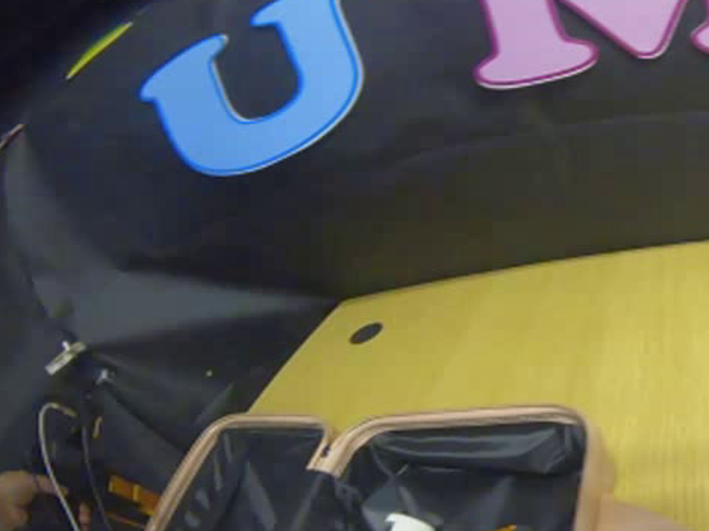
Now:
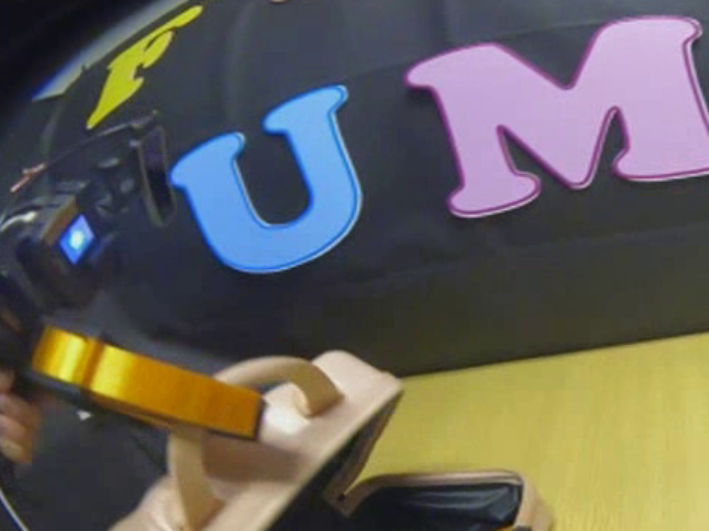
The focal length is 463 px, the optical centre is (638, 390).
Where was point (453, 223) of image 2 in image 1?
[481, 97]
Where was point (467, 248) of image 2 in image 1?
[498, 125]
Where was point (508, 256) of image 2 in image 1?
[551, 134]
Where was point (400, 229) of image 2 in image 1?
[411, 107]
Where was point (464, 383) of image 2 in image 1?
[486, 286]
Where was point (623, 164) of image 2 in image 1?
[704, 36]
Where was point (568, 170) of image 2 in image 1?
[635, 38]
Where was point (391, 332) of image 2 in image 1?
[399, 228]
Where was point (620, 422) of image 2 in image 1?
[696, 335]
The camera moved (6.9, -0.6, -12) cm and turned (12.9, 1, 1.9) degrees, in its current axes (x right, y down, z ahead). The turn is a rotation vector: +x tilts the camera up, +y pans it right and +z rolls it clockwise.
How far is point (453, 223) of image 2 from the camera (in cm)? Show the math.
Same point in image 1: (481, 97)
Lens distortion: too large to triangulate
Depth by eye ≈ 57.0 cm
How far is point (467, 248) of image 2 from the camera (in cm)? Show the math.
Same point in image 1: (498, 125)
Lens distortion: too large to triangulate
Depth by eye ≈ 60.2 cm
